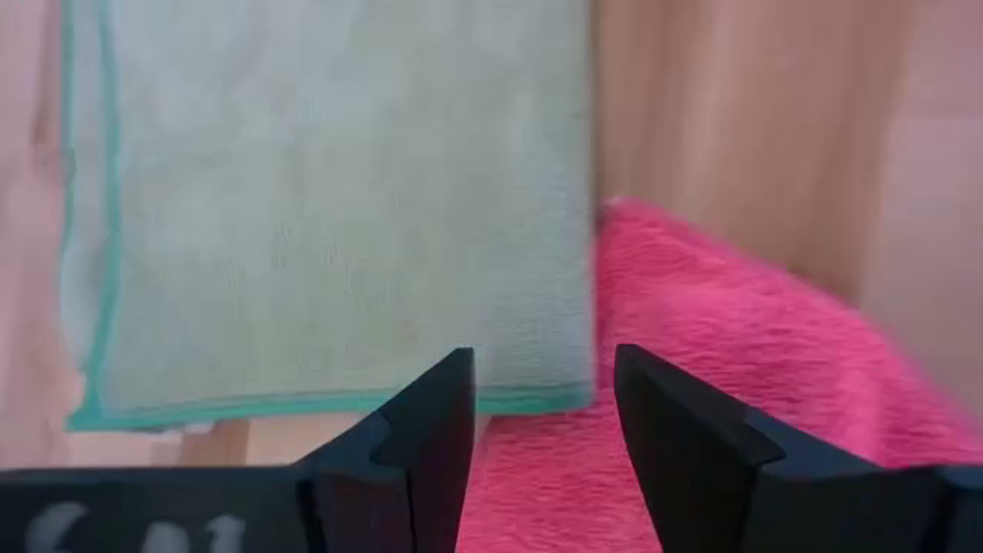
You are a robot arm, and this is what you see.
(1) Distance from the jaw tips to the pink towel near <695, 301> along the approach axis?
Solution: 21 millimeters
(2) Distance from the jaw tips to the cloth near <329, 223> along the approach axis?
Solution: 66 millimeters
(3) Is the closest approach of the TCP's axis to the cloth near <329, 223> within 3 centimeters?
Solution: no
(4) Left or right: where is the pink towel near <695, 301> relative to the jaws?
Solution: right
